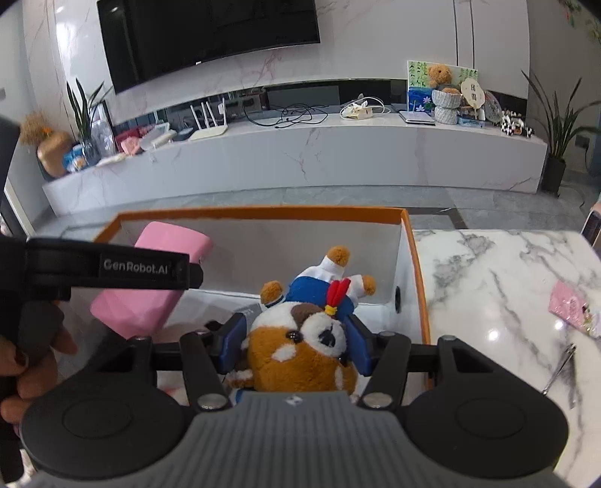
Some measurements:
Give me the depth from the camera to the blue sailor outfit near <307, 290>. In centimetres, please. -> 16.0
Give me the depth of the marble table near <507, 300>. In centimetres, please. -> 25.3
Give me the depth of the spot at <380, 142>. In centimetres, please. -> 115.4
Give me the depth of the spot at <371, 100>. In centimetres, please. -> 127.1
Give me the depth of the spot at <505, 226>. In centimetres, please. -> 95.8
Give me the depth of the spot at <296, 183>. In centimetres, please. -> 135.2
